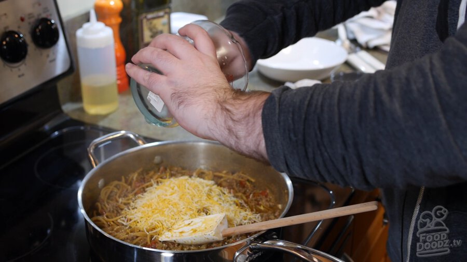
Question: open gripper how much for the yellow squeeze bottle?
[1] 0.30 m [2] 0.03 m [3] 0.14 m [4] 0.06 m
Answer: 4

Question: Which is largest, the cheese pile or the kitchen utensil at x=221, y=229?
[1] the kitchen utensil [2] the cheese pile
Answer: 1

Question: Between the white ceramic bowl at x=303, y=61 and the cheese pile at x=183, y=205, what's the distance?
[1] 0.71 m [2] 0.43 m
Answer: 1

Question: In the real world, how long is the yellow squeeze bottle?
[1] 0.11 m [2] 0.19 m
Answer: 2

Question: Who's farther from the camera here, the cheese pile or the white ceramic bowl at x=303, y=61?
[1] the white ceramic bowl [2] the cheese pile
Answer: 1

Question: real length of the white ceramic bowl at x=303, y=61?
[1] 0.20 m [2] 0.12 m [3] 0.07 m
Answer: 1

Question: Need depth of the yellow squeeze bottle from the camera.
[1] 2.04 m [2] 1.39 m [3] 0.95 m
Answer: 2

Question: Find the real distance, not the image one, between the yellow squeeze bottle at x=97, y=67 and the kitchen utensil at x=221, y=229.
[1] 1.10 m [2] 0.11 m [3] 0.24 m [4] 0.51 m
Answer: 4

